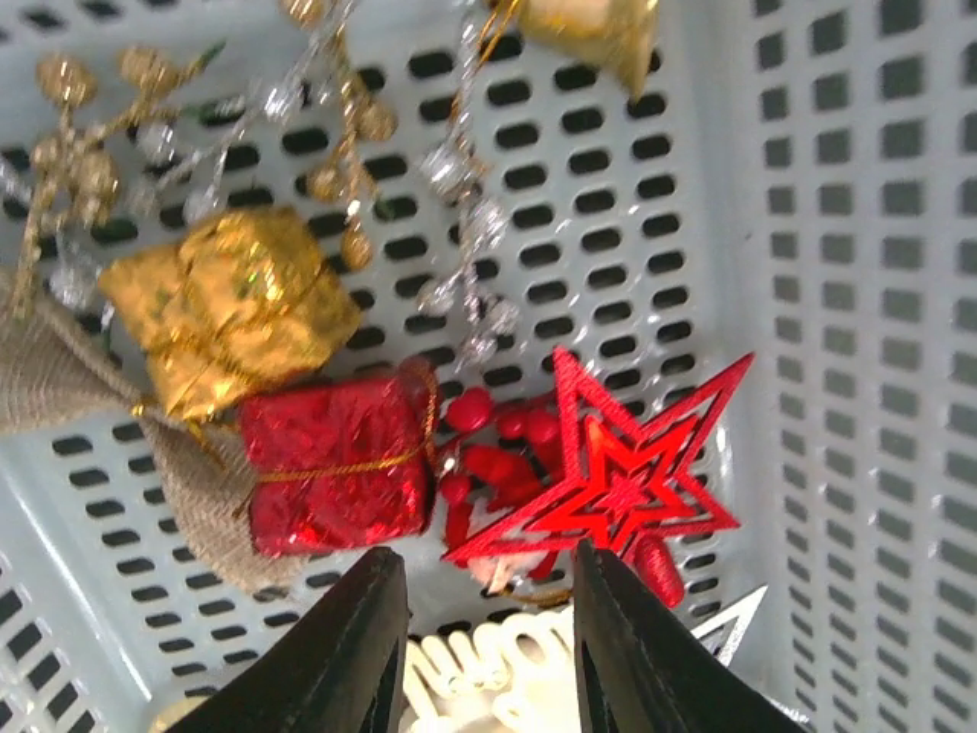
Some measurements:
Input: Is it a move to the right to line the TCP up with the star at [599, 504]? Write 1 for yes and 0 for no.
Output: 1
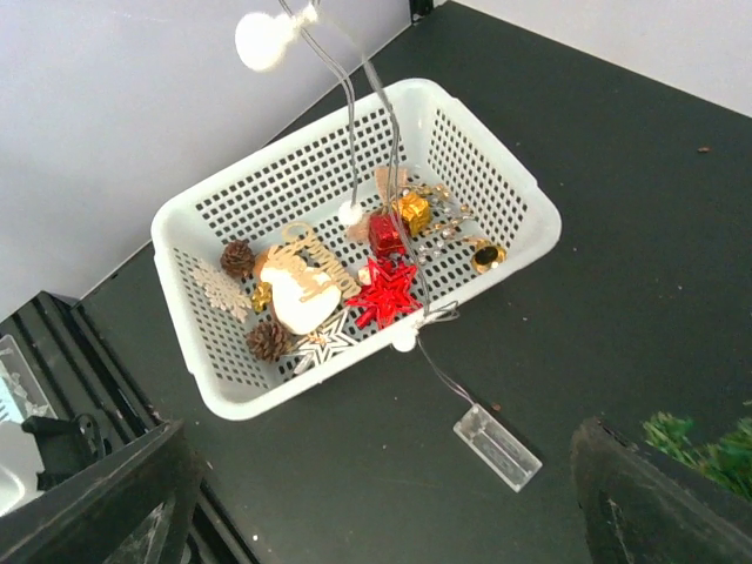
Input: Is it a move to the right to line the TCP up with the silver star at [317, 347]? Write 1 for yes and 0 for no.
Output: 0
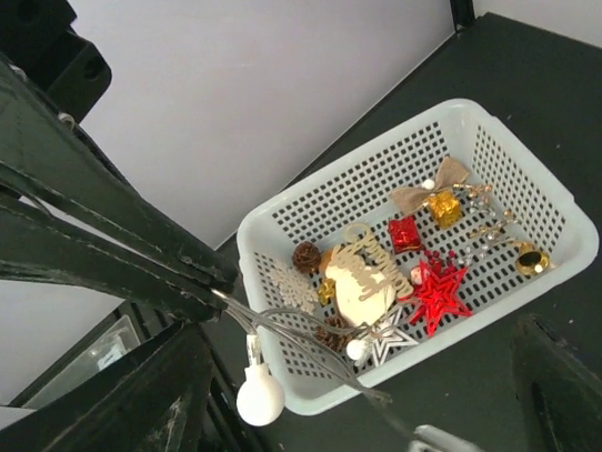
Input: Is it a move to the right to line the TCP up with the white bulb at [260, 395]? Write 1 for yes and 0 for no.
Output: 0
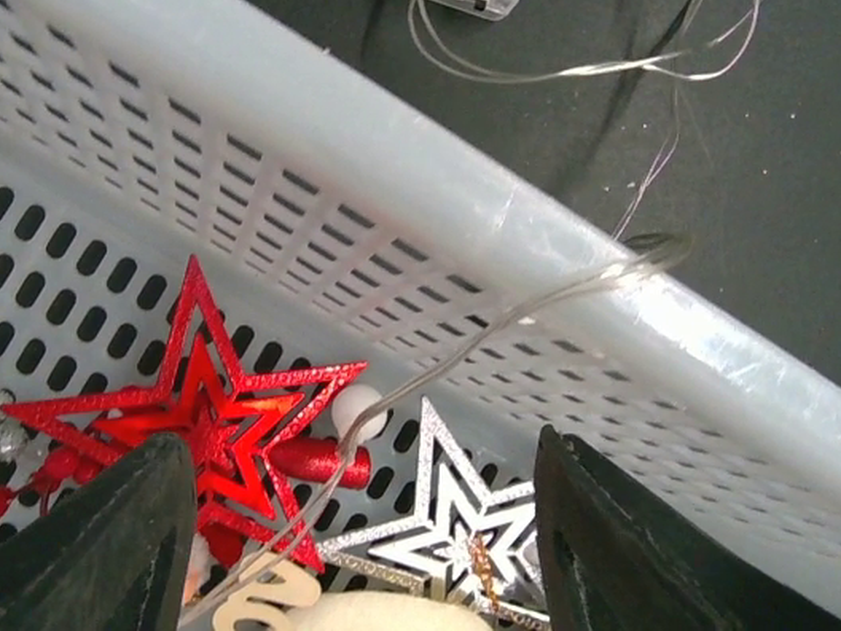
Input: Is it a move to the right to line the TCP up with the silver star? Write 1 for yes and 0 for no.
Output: 1
